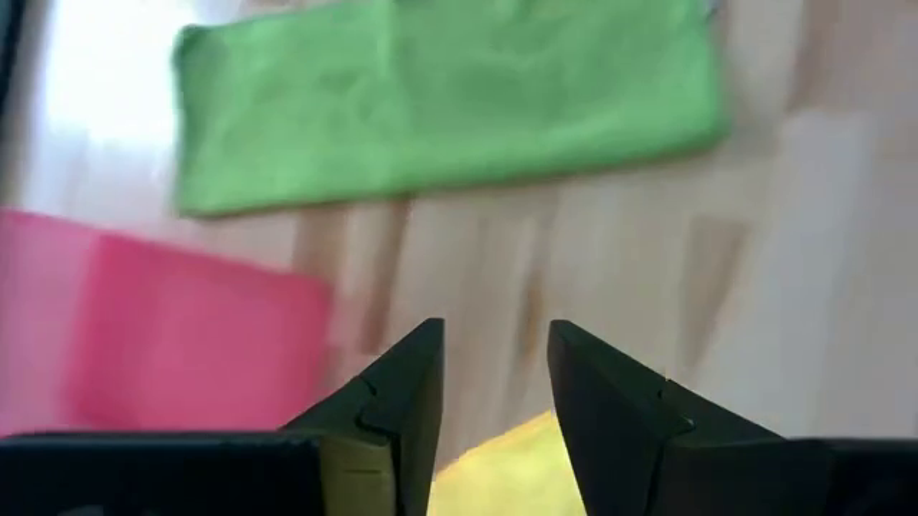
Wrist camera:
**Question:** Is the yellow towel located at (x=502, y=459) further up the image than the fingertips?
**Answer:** no

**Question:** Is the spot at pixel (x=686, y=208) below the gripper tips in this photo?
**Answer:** no

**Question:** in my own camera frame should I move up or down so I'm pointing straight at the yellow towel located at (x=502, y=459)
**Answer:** down

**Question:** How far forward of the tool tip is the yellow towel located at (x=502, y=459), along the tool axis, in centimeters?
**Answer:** 14.7

